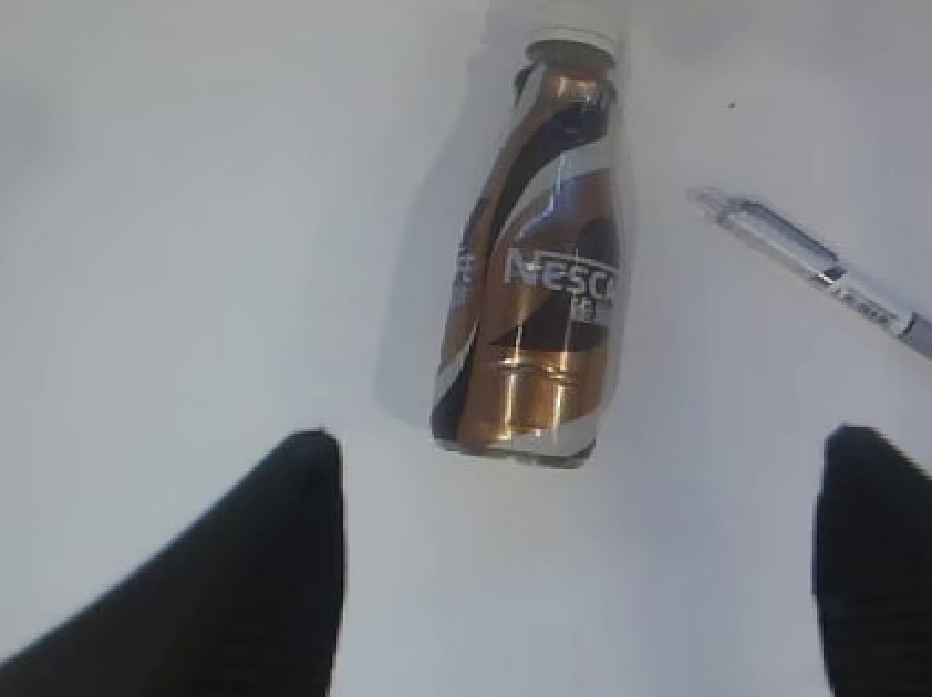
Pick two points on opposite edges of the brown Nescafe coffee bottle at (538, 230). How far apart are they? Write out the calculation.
Physical size ≈ 5.2 cm
Opposite edges: (471, 220), (619, 243)
Size in pixels = √((619 - 471)² + (243 - 220)²) = 150 px
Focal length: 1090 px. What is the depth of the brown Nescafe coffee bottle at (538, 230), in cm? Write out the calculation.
Depth = focal length × physical size / size in pixels = 1090 × 5.2 / 150 = 37.8 cm
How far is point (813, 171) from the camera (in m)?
0.433
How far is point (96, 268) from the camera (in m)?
0.394
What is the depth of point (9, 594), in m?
0.379
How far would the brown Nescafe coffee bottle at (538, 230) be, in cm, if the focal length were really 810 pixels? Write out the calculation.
Depth = focal length × physical size / size in pixels = 810 × 5.2 / 150 = 28.1 cm
